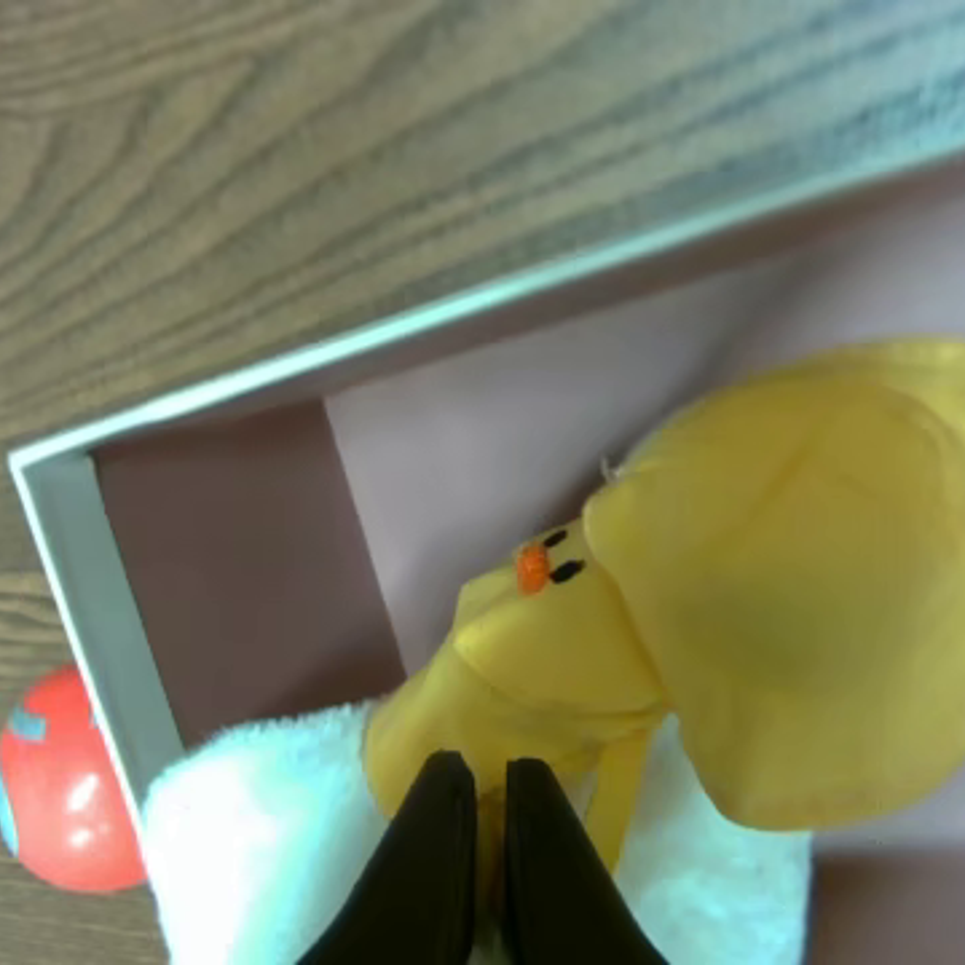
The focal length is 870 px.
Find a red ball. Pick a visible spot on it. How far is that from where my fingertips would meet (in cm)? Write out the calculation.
Where the fingertips would meet: pixel (485, 793), depth ≈ 9.5 cm
Red ball: pixel (57, 802), depth ≈ 19.5 cm
Forward = object depth - fingertip depth = 19.5 - 9.5 = 10.0 cm
Right of the fingertips ≈ -9.8 cm
Down from the fingertips ≈ 3.8 cm
Straight-line distance = √(forward² + right² + down²) = √(10.0² + (-9.8)² + 3.8²) = 14.5 cm
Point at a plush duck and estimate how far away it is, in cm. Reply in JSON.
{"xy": [738, 647], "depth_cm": 9.3}
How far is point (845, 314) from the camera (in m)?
0.17
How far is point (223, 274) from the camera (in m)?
0.22
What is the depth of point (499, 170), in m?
0.19
